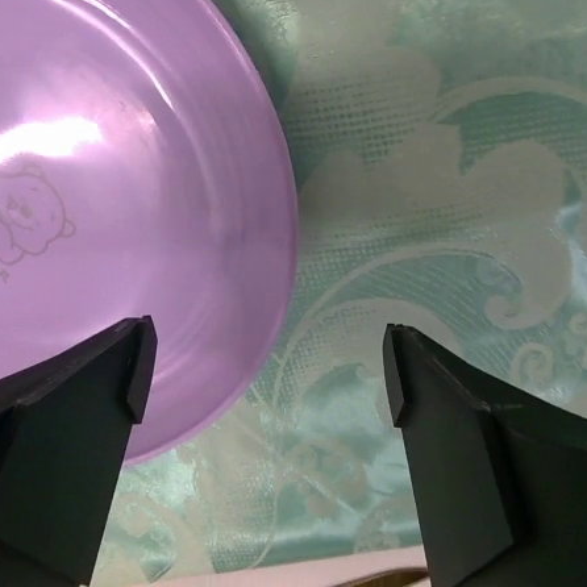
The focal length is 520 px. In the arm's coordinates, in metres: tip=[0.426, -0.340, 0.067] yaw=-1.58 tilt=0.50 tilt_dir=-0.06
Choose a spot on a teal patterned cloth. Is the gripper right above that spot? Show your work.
Teal patterned cloth: pixel (495, 113)
Going straight down, the gripper lands at: (267, 298)
Error right in the picture ≈ 0.073 m
Error up in the picture ≈ 0.058 m
Picture right, in the arm's axes = (cos(yaw), sin(yaw)) = (cos(-1.58), sin(-1.58)) = (-0.009, -1.000)
Picture up, in the arm's axes = (-sin(yaw), cos(yaw)) = (1.000, -0.009)
Move = error right × picture right + error up × picture up = 0.073 × (-0.009, -1.000) + 0.058 × (1.000, -0.009) = (0.057, -0.074) m
Target = tip + move = (0.426, -0.340) + (0.057, -0.074) = (0.483, -0.414) m
Distance to move = √(0.057² + (-0.074)²) = 0.093 m
Lined up (within 0.02 m)? 0.093 ≥ 0.02, so no
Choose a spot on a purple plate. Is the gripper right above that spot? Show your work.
Purple plate: pixel (78, 173)
Going straight down, the gripper lands at: (267, 298)
Error right in the picture ≈ -0.062 m
Error up in the picture ≈ 0.038 m
Picture right, in the arm's axes = (cos(yaw), sin(yaw)) = (cos(-1.58), sin(-1.58)) = (-0.009, -1.000)
Picture up, in the arm's axes = (-sin(yaw), cos(yaw)) = (1.000, -0.009)
Move = error right × picture right + error up × picture up = -0.062 × (-0.009, -1.000) + 0.038 × (1.000, -0.009) = (0.039, 0.062) m
Target = tip + move = (0.426, -0.340) + (0.039, 0.062) = (0.465, -0.278) m
Distance to move = √(0.039² + 0.062²) = 0.073 m
Lined up (within 0.02 m)? 0.073 ≥ 0.02, so no
